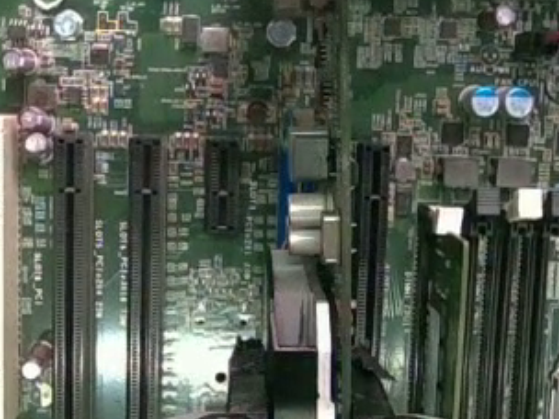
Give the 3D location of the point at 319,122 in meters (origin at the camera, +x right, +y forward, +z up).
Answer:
(0.011, 0.203, 0.025)

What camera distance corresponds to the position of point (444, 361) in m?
0.196

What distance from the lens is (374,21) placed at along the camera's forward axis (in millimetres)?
199

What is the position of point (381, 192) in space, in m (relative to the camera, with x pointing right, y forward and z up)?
(0.028, 0.201, 0.005)

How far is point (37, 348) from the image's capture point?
0.204 m

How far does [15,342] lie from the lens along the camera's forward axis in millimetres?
203

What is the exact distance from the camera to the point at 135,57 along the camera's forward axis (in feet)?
0.646

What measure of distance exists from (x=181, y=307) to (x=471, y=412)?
91 mm

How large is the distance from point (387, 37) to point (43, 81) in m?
0.096

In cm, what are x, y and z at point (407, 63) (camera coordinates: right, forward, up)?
(3.6, 20.1, 4.1)

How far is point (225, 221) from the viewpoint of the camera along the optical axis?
0.201 m

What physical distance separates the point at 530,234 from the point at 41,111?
0.137 m

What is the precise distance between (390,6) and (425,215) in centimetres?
6.0

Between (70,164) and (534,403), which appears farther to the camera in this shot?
(534,403)

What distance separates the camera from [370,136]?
20.4 cm

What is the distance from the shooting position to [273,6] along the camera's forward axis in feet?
0.627

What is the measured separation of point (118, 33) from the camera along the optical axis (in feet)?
0.642

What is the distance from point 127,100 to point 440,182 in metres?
0.091

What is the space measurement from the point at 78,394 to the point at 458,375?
0.347 feet
